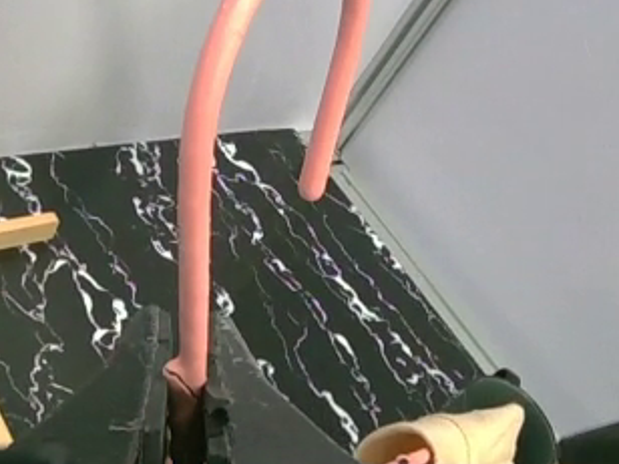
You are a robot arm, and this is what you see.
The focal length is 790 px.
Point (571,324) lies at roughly 87.7 cm from the camera.
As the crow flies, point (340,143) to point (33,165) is 44.3 cm.
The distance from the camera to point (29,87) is 64.7 cm.
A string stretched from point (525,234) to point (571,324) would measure 10.7 cm.
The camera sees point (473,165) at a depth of 92.5 cm.
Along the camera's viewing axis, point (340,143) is 103.1 cm out.
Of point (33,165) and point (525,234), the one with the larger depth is point (525,234).
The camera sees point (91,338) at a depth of 61.5 cm.
